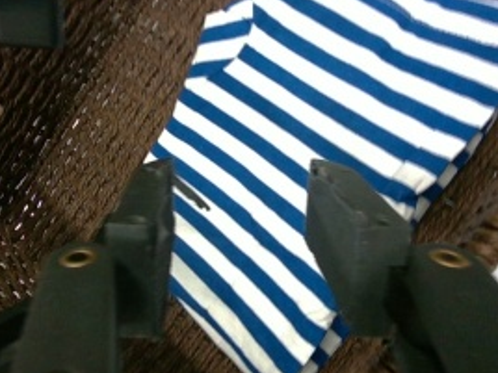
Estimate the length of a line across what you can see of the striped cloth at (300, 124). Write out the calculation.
Real size ≈ 14.0 cm
Opposite edges: (195, 53), (424, 209)
Size in the image = √((424 − 195)² + (209 − 53)²) = 277 px
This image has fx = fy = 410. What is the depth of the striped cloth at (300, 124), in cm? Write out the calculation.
Distance = focal length × real size ÷ size in the image = 410 × 14.0 ÷ 277 = 20.7 cm
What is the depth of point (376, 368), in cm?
7.8
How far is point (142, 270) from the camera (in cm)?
6.7
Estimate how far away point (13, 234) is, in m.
0.300
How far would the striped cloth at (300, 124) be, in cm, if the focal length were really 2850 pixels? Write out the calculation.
Distance = focal length × real size ÷ size in the image = 2850 × 14.0 ÷ 277 = 144.0 cm
